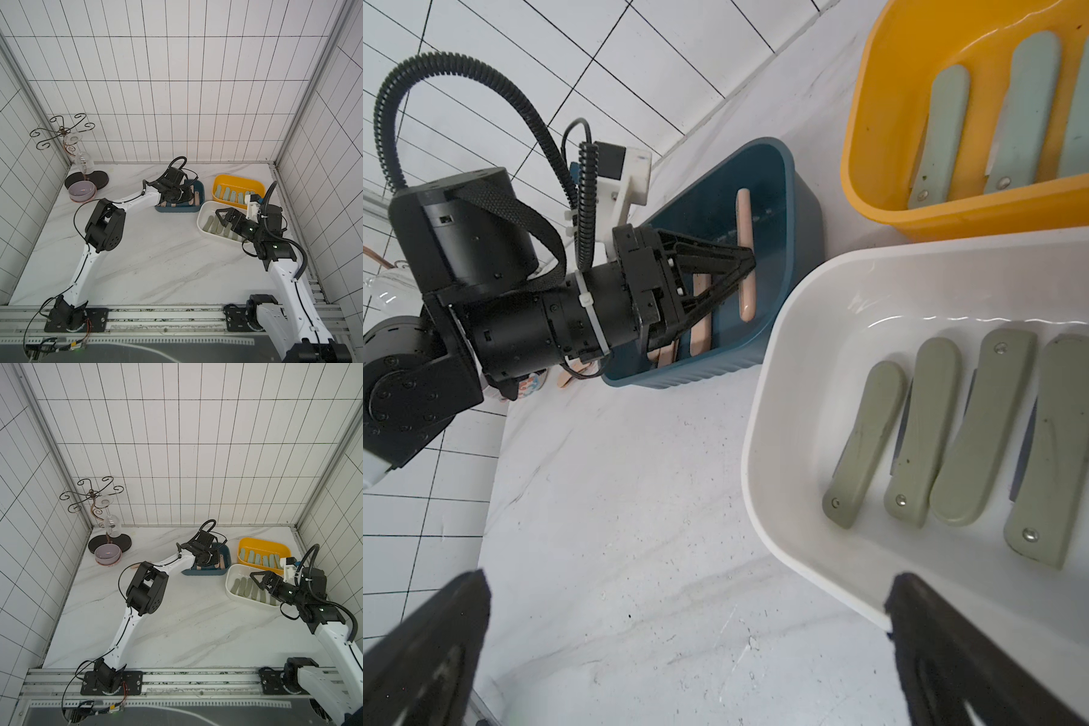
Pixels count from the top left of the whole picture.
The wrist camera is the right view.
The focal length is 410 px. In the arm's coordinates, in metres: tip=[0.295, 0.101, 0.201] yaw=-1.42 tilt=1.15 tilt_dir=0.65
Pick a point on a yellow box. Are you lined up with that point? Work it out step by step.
Yellow box: pixel (1066, 189)
Where the gripper would land if lowered vertically: (952, 590)
Gap right in the image ≈ 0.097 m
Gap up in the image ≈ 0.134 m
Image right, in the arm's axes = (cos(yaw), sin(yaw)) = (cos(-1.42), sin(-1.42)) = (0.150, -0.989)
Image up, in the arm's axes = (-sin(yaw), cos(yaw)) = (0.989, 0.150)
Move = gap right × image right + gap up × image up = 0.097 × (0.150, -0.989) + 0.134 × (0.989, 0.150) = (0.147, -0.076) m
Target = tip + move = (0.295, 0.101) + (0.147, -0.076) = (0.442, 0.025) m
Distance to move = √(0.147² + (-0.076)²) = 0.165 m
Lined up (within 0.02 m)? 0.165 ≥ 0.02, so no
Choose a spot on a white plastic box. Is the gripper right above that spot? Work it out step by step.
White plastic box: pixel (777, 401)
Where the gripper would land if lowered vertically: (952, 590)
Gap right in the image ≈ -0.060 m
Gap up in the image ≈ 0.099 m
Image right, in the arm's axes = (cos(yaw), sin(yaw)) = (cos(-1.42), sin(-1.42)) = (0.150, -0.989)
Image up, in the arm's axes = (-sin(yaw), cos(yaw)) = (0.989, 0.150)
Move = gap right × image right + gap up × image up = -0.060 × (0.150, -0.989) + 0.099 × (0.989, 0.150) = (0.089, 0.074) m
Target = tip + move = (0.295, 0.101) + (0.089, 0.074) = (0.384, 0.175) m
Distance to move = √(0.089² + 0.074²) = 0.116 m
Lined up (within 0.02 m)? 0.116 ≥ 0.02, so no
